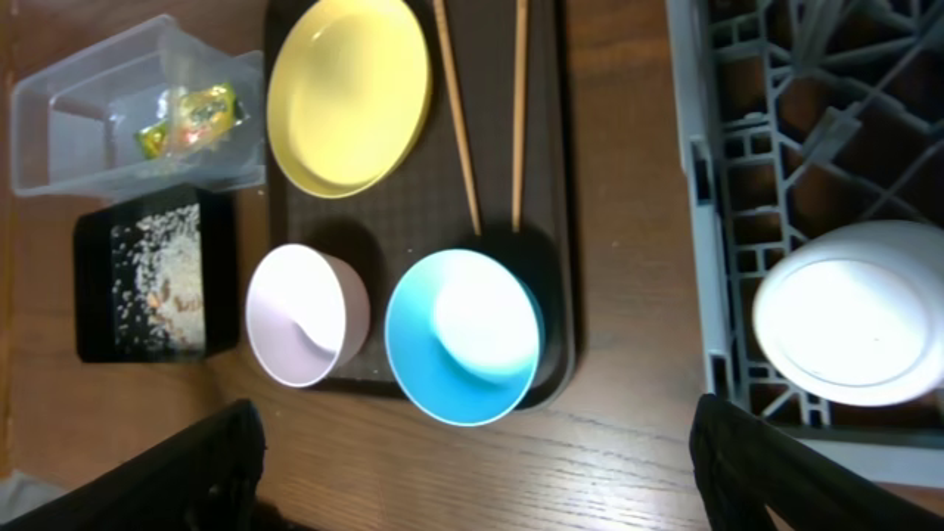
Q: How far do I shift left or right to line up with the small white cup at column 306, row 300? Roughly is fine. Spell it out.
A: Left by fifteen centimetres
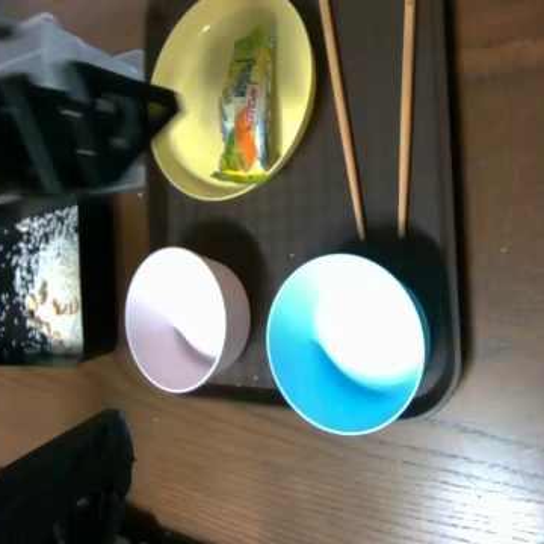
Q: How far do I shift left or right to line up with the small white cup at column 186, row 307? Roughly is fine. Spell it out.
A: Left by fourteen centimetres
